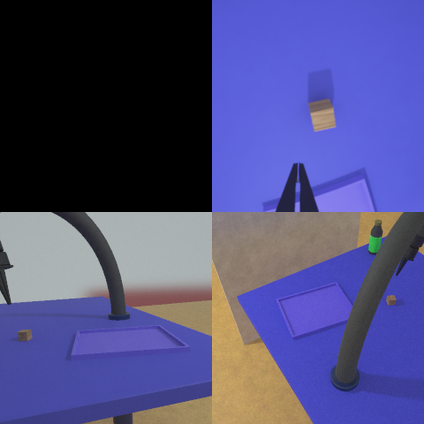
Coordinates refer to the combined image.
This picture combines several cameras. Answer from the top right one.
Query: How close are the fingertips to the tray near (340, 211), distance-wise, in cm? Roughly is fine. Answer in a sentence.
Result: The straight-line distance between the gripper tips and the tray near (340, 211) is 29 cm.
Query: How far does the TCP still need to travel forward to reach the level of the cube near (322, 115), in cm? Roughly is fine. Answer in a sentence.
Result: The along-axis distance from the fingertips to the cube near (322, 115) works out to 8 cm.
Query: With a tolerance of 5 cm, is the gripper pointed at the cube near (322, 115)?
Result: Yep
